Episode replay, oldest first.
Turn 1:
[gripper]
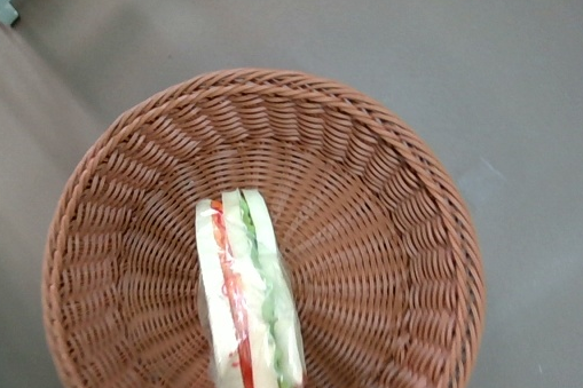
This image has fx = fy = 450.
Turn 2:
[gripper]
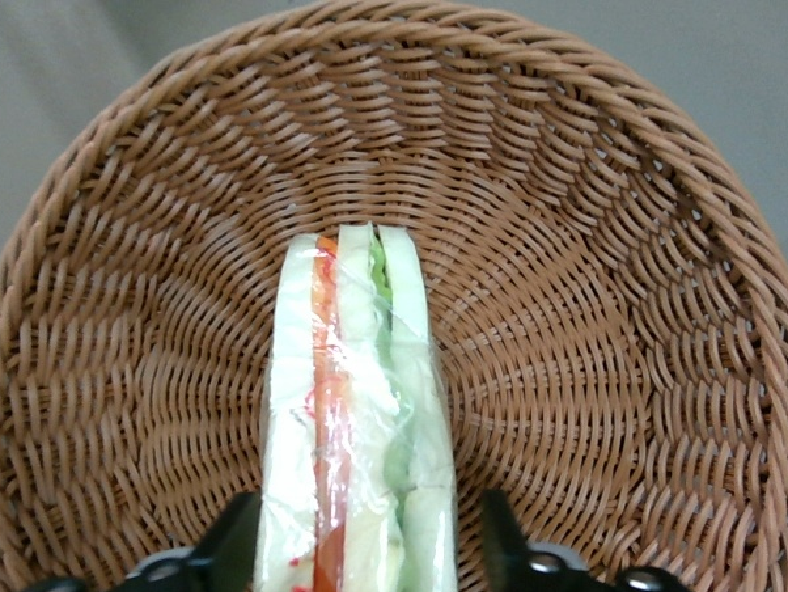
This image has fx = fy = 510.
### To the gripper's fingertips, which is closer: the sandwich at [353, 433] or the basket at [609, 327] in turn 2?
the sandwich

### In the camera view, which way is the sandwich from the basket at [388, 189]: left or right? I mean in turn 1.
left

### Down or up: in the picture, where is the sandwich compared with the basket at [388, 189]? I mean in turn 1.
down

